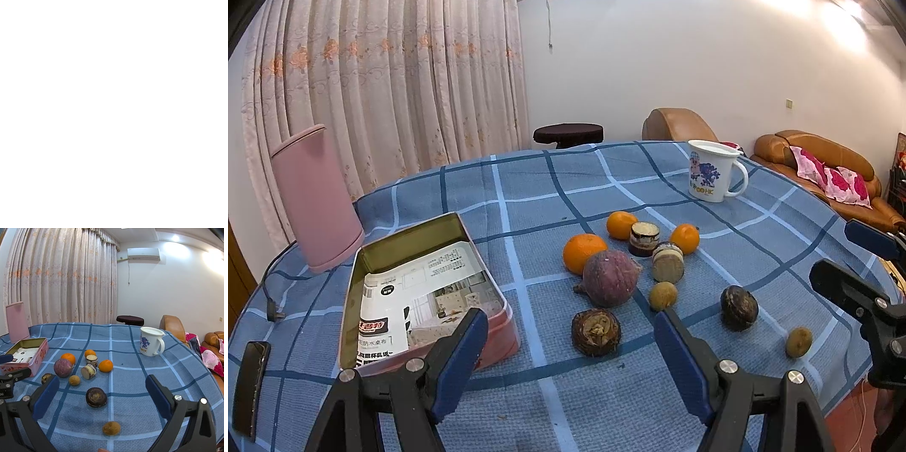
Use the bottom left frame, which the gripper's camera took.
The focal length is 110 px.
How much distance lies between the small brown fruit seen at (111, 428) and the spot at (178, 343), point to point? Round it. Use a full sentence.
Between the small brown fruit seen at (111, 428) and the spot at (178, 343), the distance is 41 cm.

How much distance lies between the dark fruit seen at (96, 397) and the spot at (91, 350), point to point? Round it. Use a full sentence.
Between the dark fruit seen at (96, 397) and the spot at (91, 350), the distance is 18 cm.

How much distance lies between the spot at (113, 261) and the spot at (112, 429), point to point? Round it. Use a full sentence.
Between the spot at (113, 261) and the spot at (112, 429), the distance is 286 cm.

